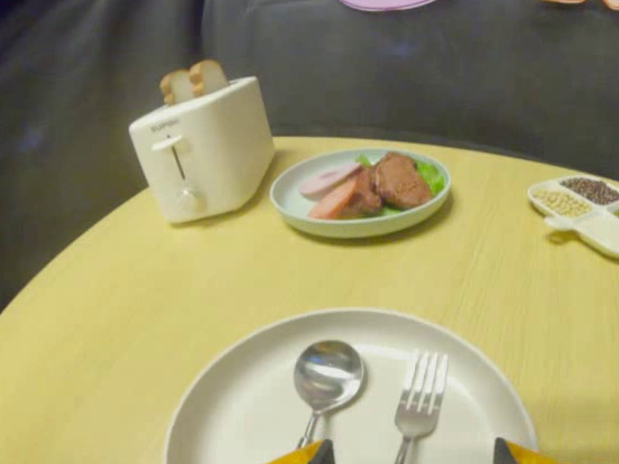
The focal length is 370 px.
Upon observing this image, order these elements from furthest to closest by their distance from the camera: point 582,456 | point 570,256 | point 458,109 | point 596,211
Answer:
point 458,109, point 596,211, point 570,256, point 582,456

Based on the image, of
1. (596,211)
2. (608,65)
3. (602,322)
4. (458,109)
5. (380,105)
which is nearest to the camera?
(602,322)

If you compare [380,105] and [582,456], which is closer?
[582,456]

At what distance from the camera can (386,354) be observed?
23.2 centimetres

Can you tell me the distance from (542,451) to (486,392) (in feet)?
0.188

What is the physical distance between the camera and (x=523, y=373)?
19.7 cm

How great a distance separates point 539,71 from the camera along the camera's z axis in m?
0.467

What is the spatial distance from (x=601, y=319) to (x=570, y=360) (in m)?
0.059

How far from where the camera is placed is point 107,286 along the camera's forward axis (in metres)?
0.423

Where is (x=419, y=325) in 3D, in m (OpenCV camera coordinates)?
(0.073, 0.071, 0.229)

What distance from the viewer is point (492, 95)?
544mm

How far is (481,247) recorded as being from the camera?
327 millimetres

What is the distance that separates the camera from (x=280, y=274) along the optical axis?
357mm

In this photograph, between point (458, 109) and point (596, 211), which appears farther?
point (458, 109)

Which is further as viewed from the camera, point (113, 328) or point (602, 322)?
point (113, 328)

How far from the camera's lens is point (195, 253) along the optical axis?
0.428m

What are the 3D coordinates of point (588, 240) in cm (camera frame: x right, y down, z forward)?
(27.1, -0.5, 29.1)

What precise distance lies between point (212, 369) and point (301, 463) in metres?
0.123

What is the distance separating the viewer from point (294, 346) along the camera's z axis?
24.5cm

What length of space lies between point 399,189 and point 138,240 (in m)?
0.372

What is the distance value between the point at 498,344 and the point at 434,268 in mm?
107

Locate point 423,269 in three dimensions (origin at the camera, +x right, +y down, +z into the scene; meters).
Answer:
(0.101, 0.038, 0.317)

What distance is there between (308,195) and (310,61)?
43.8 centimetres
